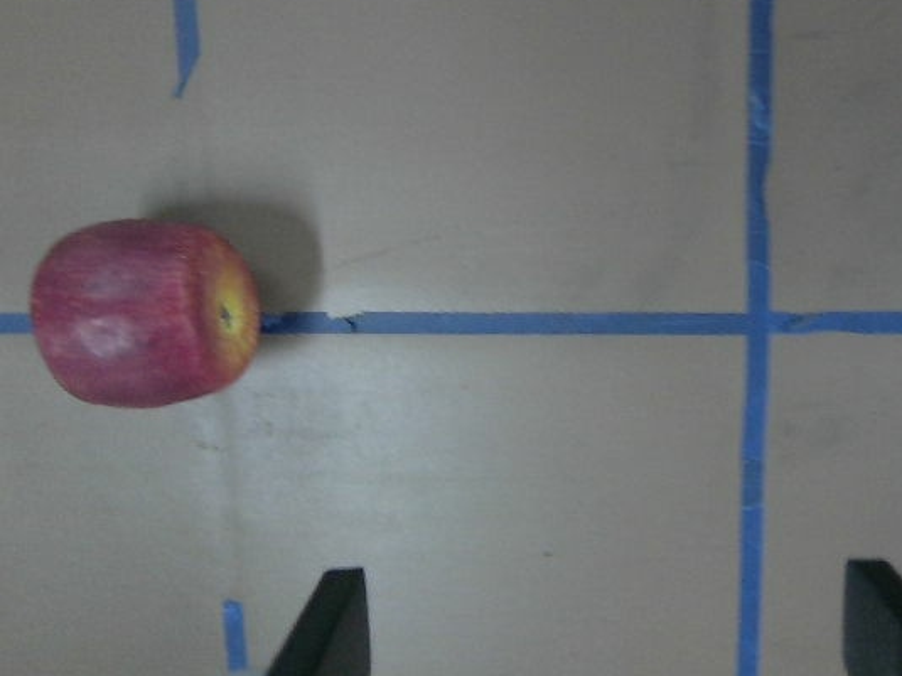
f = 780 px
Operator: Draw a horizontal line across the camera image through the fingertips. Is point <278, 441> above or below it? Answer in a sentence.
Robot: In the camera image, point <278, 441> is above the fingertips.
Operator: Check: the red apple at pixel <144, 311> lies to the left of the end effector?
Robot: Yes
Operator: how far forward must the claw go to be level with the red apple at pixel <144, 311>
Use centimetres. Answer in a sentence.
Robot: In the pointing direction, the distance still to close between the jaws and the red apple at pixel <144, 311> is 13.0 cm.
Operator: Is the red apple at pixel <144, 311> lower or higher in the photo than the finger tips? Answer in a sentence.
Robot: The red apple at pixel <144, 311> is higher in the photo.
